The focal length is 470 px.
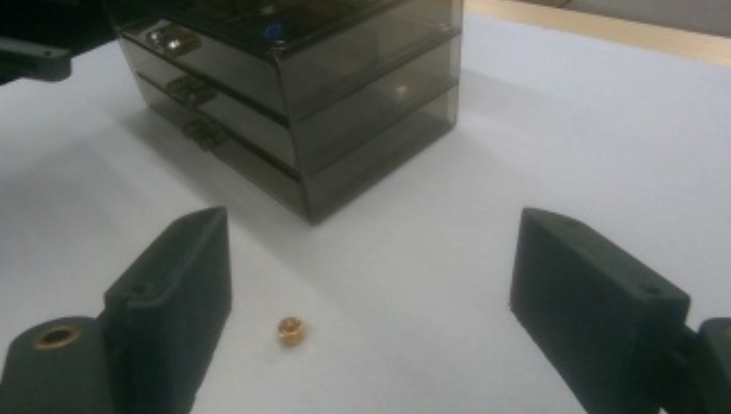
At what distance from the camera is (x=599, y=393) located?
0.077 meters

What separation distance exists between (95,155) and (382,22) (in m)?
0.250

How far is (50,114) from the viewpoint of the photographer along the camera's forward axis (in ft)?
1.309

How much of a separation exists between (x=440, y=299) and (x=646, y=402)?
6.13 inches

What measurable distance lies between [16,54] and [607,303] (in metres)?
0.297

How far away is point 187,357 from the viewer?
0.238ft

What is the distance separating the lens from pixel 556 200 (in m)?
0.272

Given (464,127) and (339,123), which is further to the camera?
(464,127)

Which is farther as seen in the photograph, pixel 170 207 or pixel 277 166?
pixel 170 207

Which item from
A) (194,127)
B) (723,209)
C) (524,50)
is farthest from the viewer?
(524,50)

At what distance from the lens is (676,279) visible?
0.228m

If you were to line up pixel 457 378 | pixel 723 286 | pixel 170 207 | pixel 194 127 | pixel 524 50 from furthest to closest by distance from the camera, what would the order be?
pixel 524 50
pixel 194 127
pixel 170 207
pixel 723 286
pixel 457 378

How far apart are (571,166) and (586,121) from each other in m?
0.052

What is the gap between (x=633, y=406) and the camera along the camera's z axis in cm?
7.4

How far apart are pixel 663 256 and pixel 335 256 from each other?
0.163 m

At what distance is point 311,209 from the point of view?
0.857 feet

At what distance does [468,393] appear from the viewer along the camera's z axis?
0.193 metres

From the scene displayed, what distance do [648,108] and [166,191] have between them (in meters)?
0.332

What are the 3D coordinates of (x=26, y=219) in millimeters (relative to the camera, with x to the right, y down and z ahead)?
(-228, 9, 296)

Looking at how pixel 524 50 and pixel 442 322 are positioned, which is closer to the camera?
pixel 442 322

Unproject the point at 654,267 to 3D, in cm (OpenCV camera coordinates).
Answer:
(13.9, 2.9, 23.4)

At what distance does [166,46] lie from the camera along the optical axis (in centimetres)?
28.8

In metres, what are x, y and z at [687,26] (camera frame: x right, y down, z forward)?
(1.227, -0.691, 1.869)
